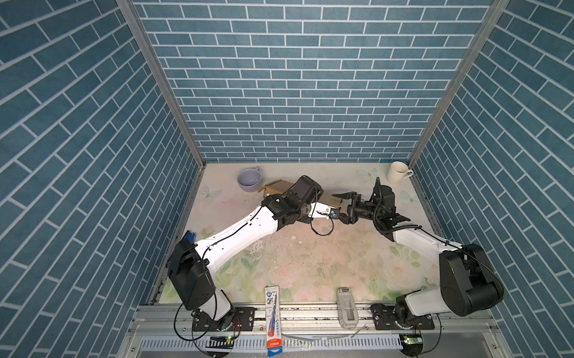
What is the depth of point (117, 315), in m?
0.688
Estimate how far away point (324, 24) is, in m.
0.765
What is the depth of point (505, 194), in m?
0.706
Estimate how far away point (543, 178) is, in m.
0.597
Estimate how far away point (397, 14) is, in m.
0.748
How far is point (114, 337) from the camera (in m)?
0.679
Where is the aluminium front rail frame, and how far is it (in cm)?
(311, 330), 73.6 cm
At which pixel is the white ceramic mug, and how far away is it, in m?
(398, 171), 1.092 m
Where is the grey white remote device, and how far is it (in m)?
(348, 316), 0.719 m
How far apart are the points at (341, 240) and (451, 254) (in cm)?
51.1
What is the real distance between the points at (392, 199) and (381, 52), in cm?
57.0
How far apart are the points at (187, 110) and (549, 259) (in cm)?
137.0
